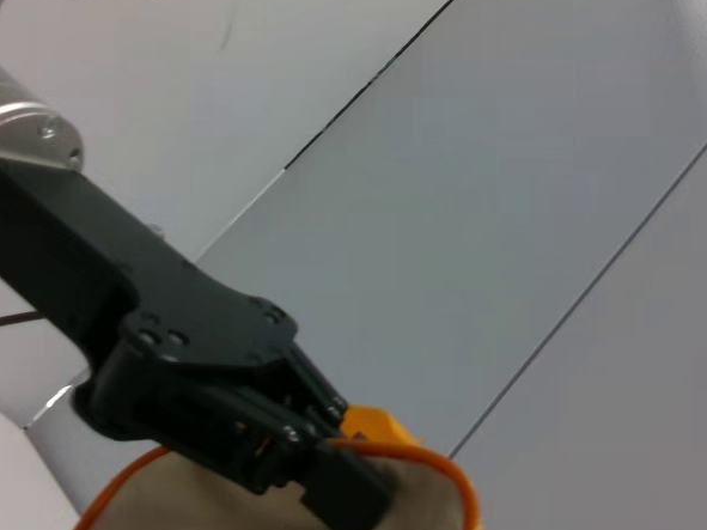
As seen in the photo, which lies farther from the camera: the surface at <233, 425> or the surface at <182, 160>?
(A) the surface at <182, 160> (B) the surface at <233, 425>
A
Is the surface at <686, 239> out past 32 cm from the camera?
(A) Yes (B) No
A
Could you check if the surface at <217, 174> is closer to the camera than 200 cm?
(A) No (B) Yes
B
the camera and the surface at <665, 144> less than 100 cm apart?
(A) No (B) Yes
B
I want to know how far the surface at <681, 278> is from the camera.
(A) 21 cm (B) 65 cm (C) 37 cm
B
Now find how far the surface at <681, 278> is from the surface at <217, 174>.
(A) 49 cm (B) 87 cm
A
Let me know the depth of the surface at <382, 517>.
(A) 136 cm (B) 72 cm (C) 20 cm (D) 38 cm
C
Tell me how far it is between the surface at <182, 160> and the surface at <686, 239>.
(A) 74 cm (B) 51 cm
B
